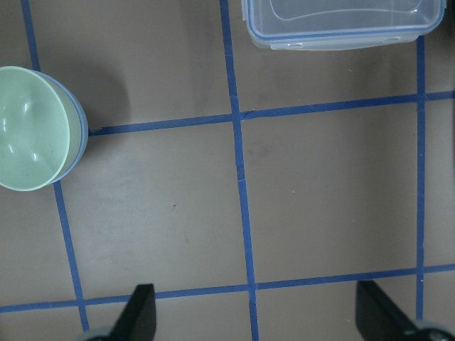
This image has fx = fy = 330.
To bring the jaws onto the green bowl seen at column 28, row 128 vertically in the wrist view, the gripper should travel 3 inches up.
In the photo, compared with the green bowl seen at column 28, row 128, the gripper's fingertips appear lower.
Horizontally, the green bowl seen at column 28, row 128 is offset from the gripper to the left.
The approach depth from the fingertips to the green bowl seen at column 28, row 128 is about 11 inches.
